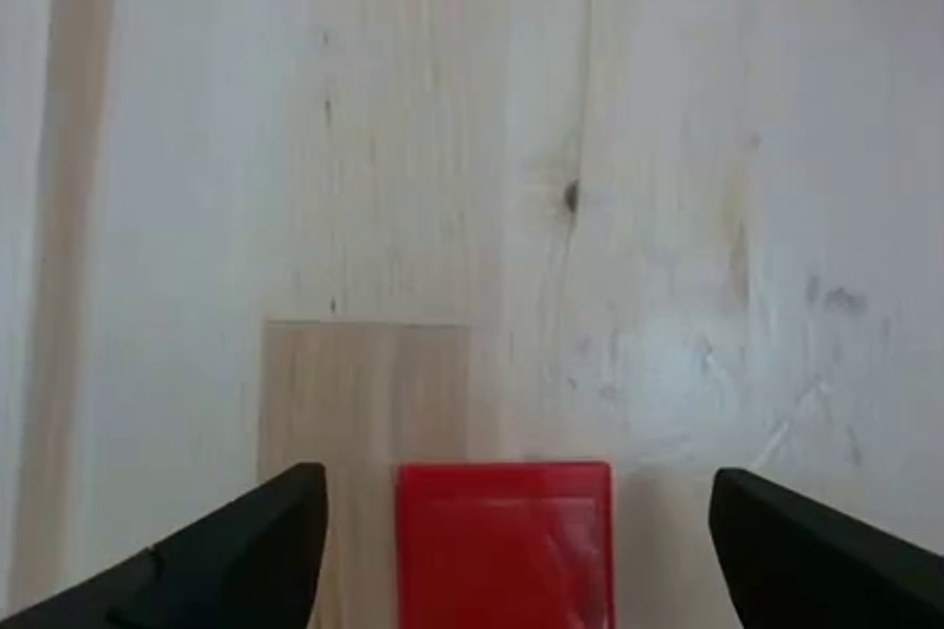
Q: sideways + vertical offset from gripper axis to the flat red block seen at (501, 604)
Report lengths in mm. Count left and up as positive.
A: (+3, -16)
